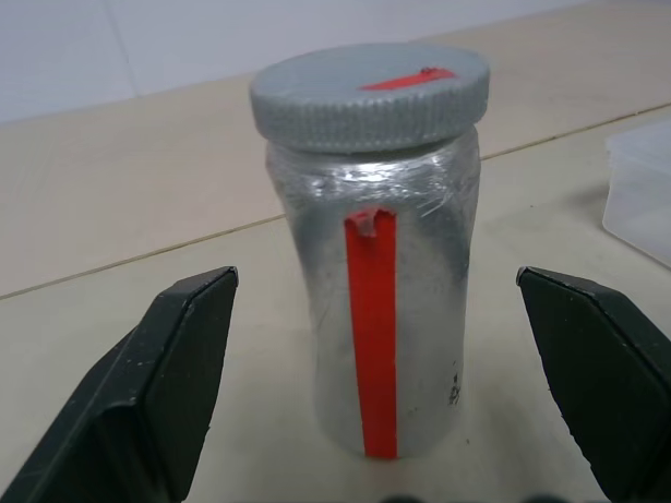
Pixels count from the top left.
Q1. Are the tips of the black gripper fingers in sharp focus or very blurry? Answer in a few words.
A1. In fairly sharp focus

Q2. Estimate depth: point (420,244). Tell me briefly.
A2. 84 millimeters or so.

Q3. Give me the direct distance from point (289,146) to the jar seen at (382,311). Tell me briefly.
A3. 40 millimeters

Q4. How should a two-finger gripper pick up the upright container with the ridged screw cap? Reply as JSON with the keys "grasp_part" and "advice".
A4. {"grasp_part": "the sides of the body", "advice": "Center the fingers on either side, close gently until the grip is firm, and lift straight up while keeping it upright."}

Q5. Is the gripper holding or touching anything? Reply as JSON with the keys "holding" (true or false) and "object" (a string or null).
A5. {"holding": false, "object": null}

